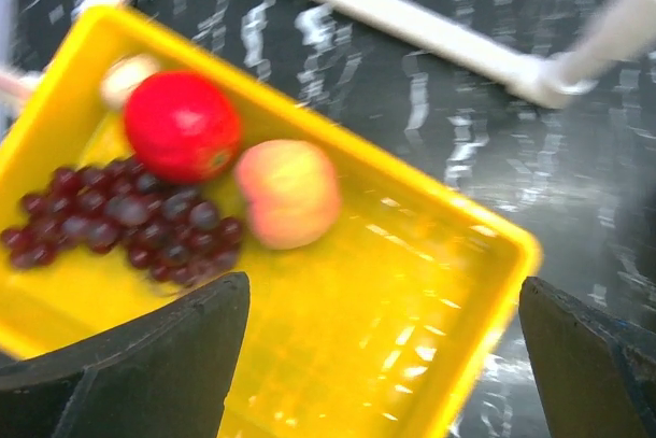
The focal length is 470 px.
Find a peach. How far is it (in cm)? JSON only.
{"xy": [285, 169], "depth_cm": 31.4}
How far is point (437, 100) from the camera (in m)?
0.393
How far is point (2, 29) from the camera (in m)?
0.389
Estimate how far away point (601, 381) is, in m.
0.092
